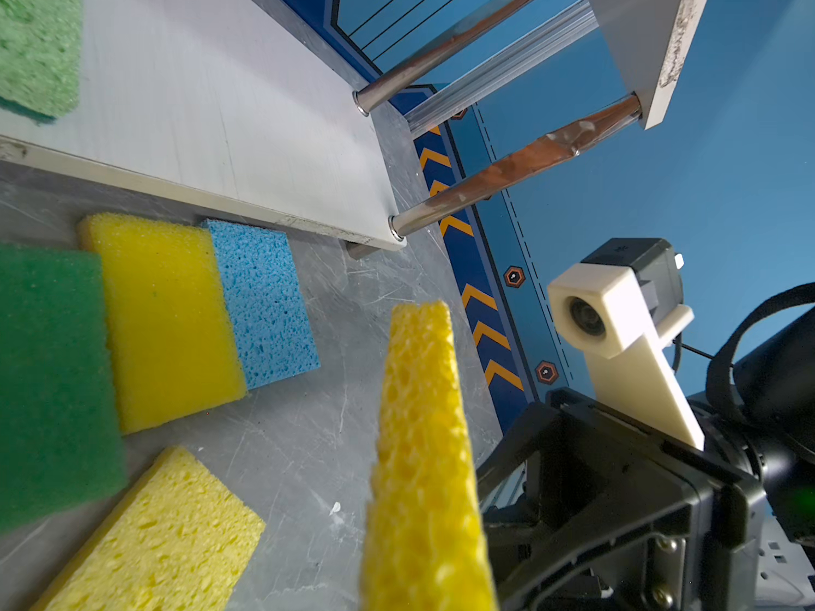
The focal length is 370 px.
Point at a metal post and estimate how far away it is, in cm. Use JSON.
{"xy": [462, 38], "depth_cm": 39.5}
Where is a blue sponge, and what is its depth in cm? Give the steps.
Location: (254, 258)
Edge pixels: (244, 225), (284, 377)
Span in the image = √((284 - 244)² + (377 - 225)²) = 157 px
Real span ≈ 11.9 cm
Distance = focal length · real span / span in the image = 370 · 11.9 / 157 = 28.0 cm
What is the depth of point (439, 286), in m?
0.675
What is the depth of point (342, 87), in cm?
42.9
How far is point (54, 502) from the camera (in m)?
0.155
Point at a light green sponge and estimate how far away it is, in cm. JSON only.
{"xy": [0, 13], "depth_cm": 13.9}
